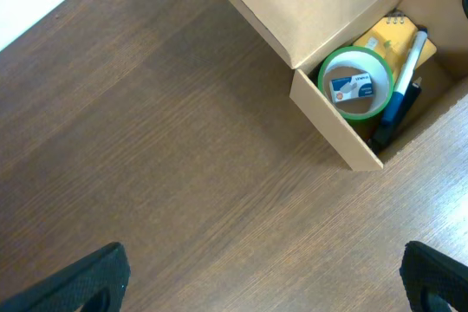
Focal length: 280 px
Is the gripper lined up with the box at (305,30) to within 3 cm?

Nope

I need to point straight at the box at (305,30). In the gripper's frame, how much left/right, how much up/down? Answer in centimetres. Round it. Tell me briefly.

The gripper should go 4 cm right and 6 cm up.

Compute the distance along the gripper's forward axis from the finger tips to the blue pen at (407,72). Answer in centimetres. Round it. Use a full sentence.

The blue pen at (407,72) lies ahead of the gripper tips, along the gripper axis, by 28 cm.

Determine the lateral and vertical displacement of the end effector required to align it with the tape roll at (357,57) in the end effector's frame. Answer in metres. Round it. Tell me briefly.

The gripper should go 0.11 m right and 0.03 m up.

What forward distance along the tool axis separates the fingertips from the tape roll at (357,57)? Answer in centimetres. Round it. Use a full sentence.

The approach-axis offset between the TCP and the tape roll at (357,57) is 30 cm.

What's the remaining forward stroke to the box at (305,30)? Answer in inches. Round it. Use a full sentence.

The approach-axis offset between the TCP and the box at (305,30) is 10 in.

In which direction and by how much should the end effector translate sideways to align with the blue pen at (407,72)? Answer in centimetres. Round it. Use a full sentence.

With respect to the gripper tips, the lateral displacement of the blue pen at (407,72) is 17 cm right.

